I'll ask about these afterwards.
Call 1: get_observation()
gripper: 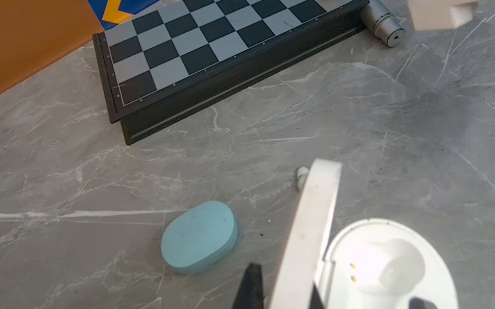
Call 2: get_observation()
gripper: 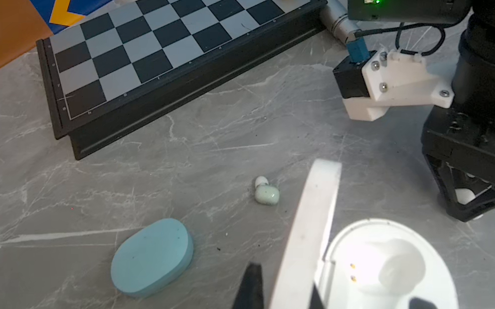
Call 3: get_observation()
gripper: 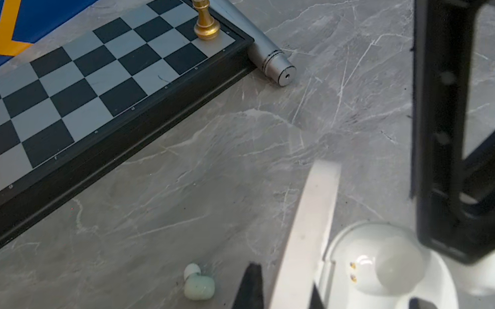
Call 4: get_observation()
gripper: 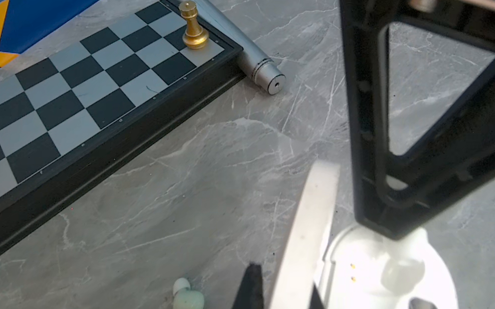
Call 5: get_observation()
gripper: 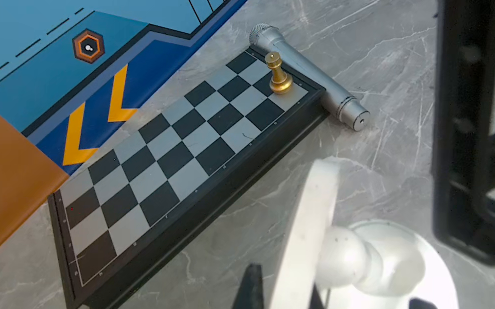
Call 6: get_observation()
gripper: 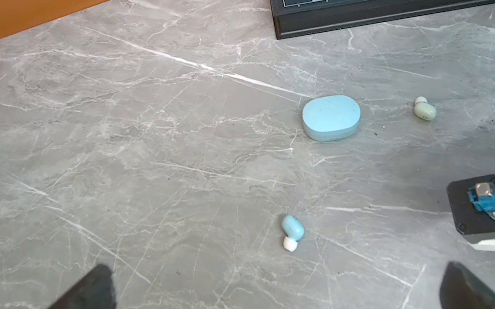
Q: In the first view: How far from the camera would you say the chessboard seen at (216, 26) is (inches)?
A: Its depth is about 15.7in.
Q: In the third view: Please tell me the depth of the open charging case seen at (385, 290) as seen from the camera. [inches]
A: Roughly 4.2in.
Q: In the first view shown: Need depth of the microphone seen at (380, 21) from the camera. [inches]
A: Its depth is about 14.4in.
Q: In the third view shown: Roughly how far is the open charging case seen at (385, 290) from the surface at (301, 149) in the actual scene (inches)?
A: I get 8.5in.
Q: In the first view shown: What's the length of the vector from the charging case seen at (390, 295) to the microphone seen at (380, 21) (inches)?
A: That's roughly 13.4in.
